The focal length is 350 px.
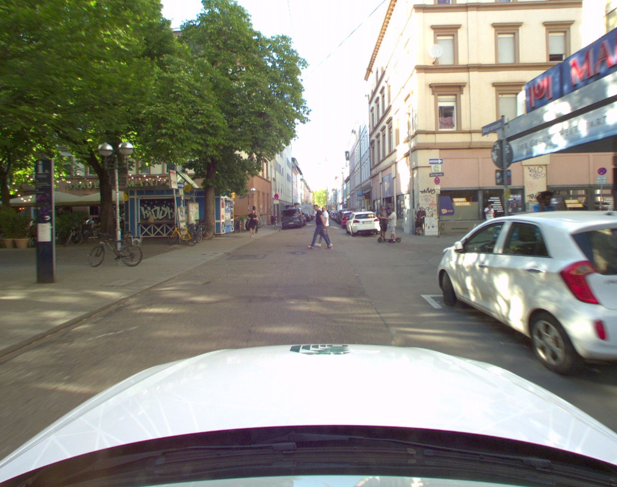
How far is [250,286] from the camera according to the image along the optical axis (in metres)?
7.36

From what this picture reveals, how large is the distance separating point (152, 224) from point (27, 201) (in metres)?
13.6

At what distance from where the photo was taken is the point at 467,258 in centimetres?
499

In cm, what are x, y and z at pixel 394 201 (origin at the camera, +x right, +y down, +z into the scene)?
(666, -322, 2711)

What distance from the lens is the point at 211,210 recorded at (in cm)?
2050

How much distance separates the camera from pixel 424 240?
17.8 m

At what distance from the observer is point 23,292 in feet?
24.0

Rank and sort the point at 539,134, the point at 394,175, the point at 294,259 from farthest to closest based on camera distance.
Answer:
1. the point at 394,175
2. the point at 294,259
3. the point at 539,134

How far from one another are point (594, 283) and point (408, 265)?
258 inches

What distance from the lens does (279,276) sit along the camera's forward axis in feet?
28.0

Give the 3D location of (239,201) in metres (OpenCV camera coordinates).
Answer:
(-6.33, -3.92, 32.44)

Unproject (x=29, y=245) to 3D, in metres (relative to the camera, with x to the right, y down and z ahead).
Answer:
(-14.03, 0.06, 18.15)

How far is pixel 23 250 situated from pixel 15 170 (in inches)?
481

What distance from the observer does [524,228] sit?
13.4ft

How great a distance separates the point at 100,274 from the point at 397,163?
21.1 m

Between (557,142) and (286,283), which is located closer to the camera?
(557,142)

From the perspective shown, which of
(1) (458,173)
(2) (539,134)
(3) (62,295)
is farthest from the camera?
(1) (458,173)

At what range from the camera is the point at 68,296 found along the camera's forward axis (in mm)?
6909

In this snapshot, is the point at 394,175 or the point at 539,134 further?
the point at 394,175

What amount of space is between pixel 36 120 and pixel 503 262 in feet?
29.4

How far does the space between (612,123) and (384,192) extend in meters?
26.4

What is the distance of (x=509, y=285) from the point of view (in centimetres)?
397

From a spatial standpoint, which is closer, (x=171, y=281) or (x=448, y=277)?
(x=448, y=277)
